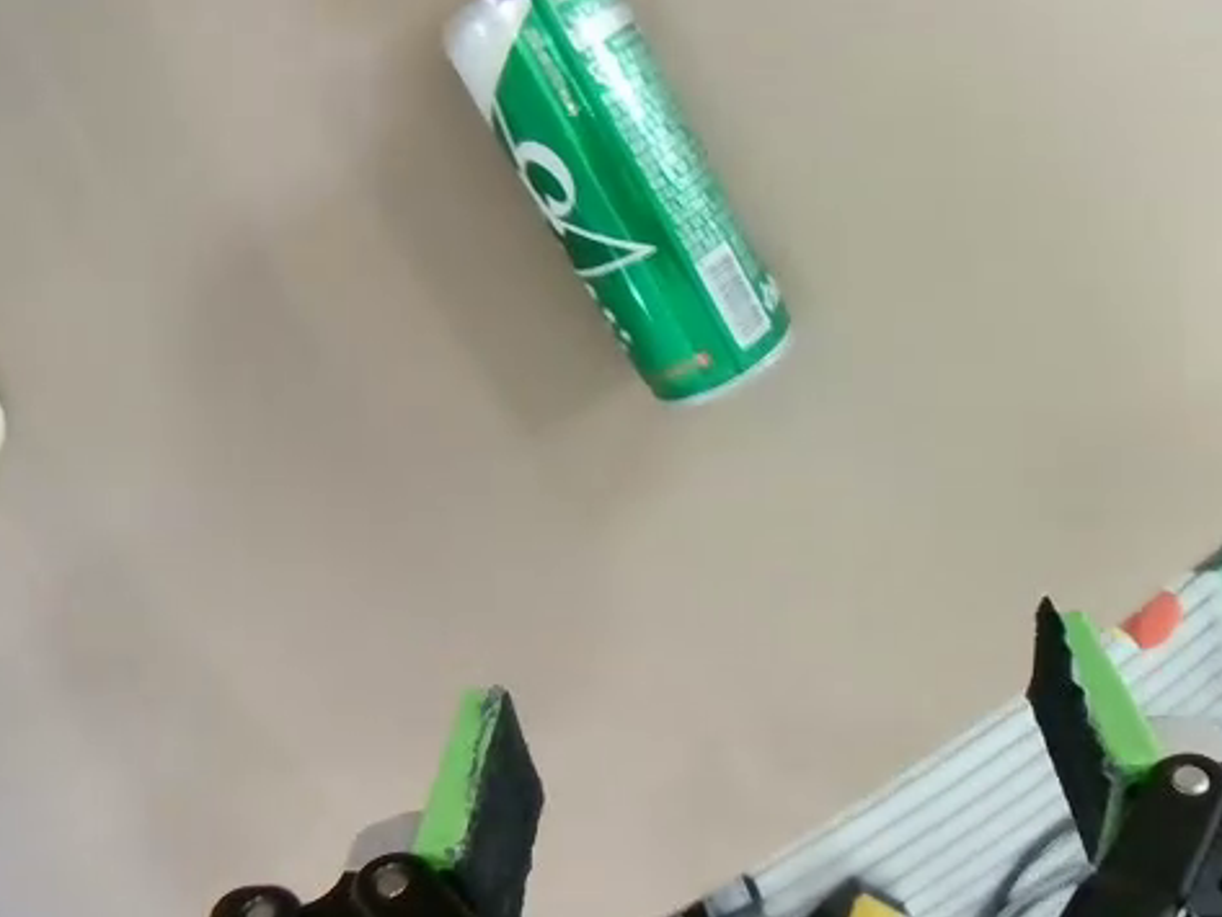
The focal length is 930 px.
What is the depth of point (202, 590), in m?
0.295
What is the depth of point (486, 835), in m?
0.110
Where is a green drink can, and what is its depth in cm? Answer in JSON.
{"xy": [554, 58], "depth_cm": 23.8}
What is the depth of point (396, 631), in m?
0.325
